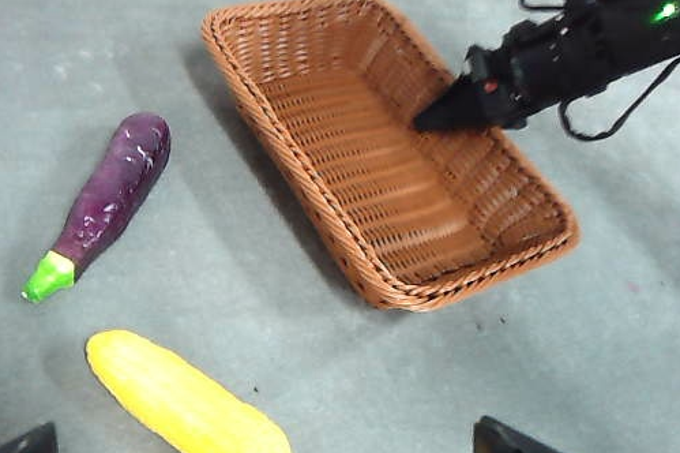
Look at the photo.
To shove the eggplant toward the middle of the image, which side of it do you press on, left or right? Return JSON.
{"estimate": "left"}

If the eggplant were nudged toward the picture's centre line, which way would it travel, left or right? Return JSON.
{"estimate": "right"}

